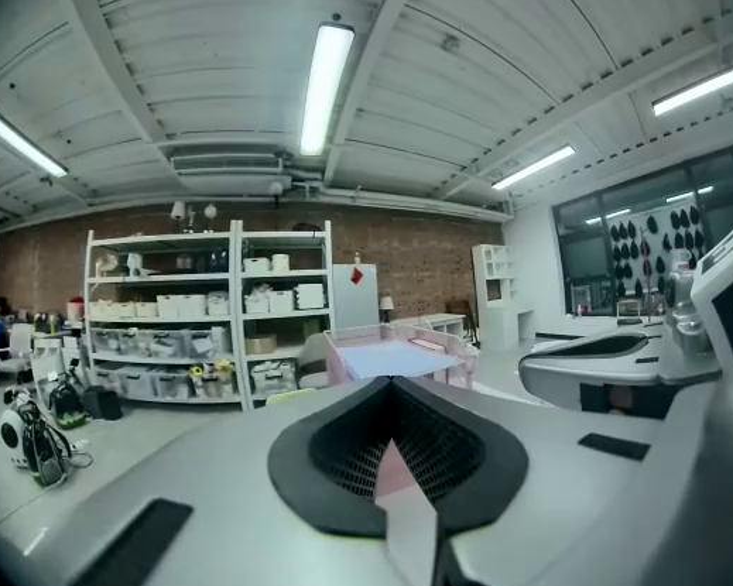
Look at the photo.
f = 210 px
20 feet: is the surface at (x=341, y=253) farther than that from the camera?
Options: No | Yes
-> No
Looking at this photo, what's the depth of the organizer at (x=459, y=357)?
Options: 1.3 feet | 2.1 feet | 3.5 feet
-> 1.3 feet
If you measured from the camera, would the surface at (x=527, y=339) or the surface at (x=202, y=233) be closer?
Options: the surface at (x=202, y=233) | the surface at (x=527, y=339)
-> the surface at (x=202, y=233)
